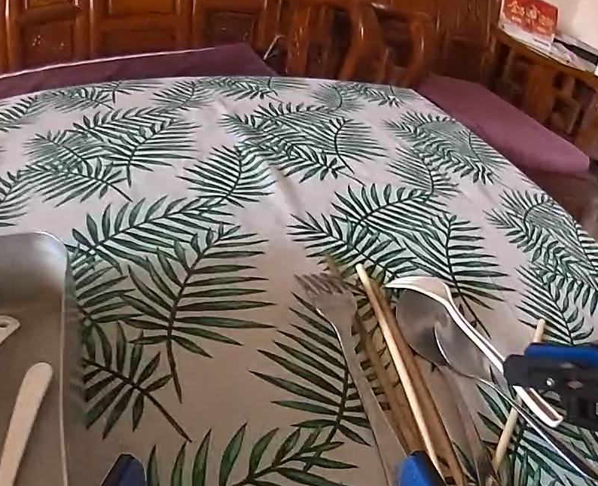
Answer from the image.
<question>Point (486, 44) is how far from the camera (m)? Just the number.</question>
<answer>1.454</answer>
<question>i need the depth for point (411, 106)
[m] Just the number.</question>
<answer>0.673</answer>
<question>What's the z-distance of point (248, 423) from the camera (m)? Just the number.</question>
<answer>0.210</answer>
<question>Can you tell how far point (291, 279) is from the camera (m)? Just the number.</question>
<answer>0.300</answer>
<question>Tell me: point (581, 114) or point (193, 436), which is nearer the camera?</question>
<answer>point (193, 436)</answer>
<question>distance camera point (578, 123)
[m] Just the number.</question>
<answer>1.191</answer>
